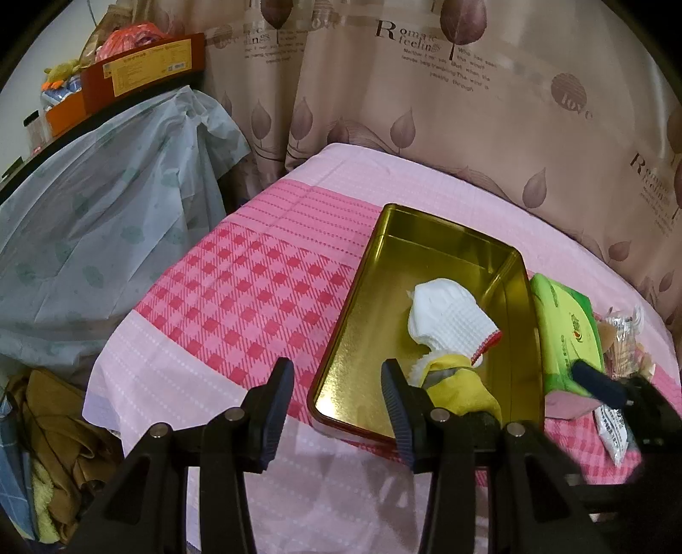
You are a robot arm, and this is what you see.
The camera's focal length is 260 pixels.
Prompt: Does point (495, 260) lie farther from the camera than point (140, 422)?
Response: yep

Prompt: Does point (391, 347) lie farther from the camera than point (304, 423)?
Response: yep

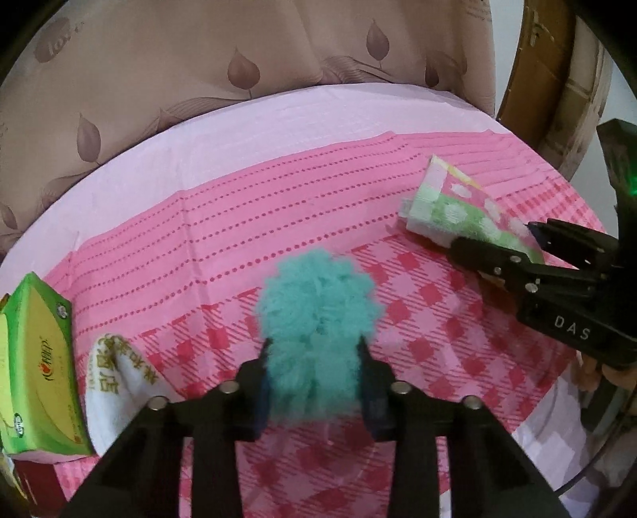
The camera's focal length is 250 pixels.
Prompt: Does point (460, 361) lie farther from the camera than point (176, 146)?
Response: nope

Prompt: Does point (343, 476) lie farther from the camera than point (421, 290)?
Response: nope

